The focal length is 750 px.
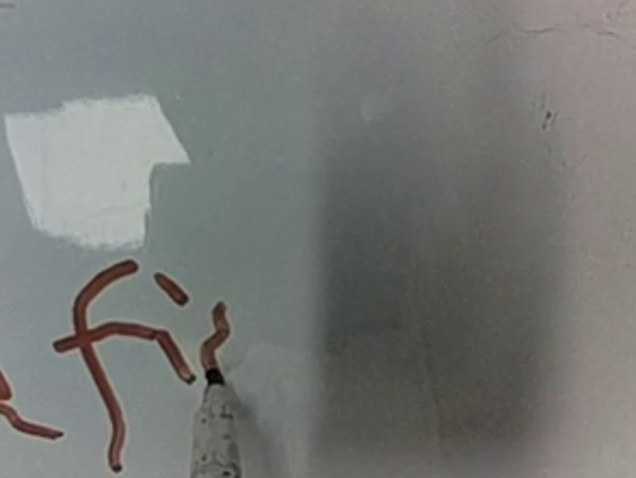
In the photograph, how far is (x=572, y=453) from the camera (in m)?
0.156

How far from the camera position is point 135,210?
131mm

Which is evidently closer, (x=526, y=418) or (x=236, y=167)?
(x=236, y=167)

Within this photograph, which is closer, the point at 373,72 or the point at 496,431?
the point at 373,72

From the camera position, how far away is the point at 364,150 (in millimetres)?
131

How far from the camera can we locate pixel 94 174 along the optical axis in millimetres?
128

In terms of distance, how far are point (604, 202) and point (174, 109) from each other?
3.27 inches

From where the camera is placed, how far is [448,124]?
0.131 meters

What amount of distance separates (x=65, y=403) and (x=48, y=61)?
68mm

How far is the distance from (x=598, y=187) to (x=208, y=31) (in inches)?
3.08

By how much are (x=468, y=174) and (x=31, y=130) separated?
7.9 centimetres

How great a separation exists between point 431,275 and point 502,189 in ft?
0.069

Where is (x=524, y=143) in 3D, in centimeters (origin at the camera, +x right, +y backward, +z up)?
(3.8, -13.3, 1.7)

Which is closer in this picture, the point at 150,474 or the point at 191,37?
the point at 191,37

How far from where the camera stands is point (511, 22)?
4.97 inches

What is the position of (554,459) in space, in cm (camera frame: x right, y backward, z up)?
(5.3, -15.6, -4.9)

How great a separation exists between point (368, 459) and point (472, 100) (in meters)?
0.076

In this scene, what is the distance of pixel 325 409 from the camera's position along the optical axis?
0.147m

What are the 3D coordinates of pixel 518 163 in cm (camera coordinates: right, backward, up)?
(3.7, -13.4, 1.4)

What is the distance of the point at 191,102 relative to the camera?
0.414 feet

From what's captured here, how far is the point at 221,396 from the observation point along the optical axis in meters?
0.143
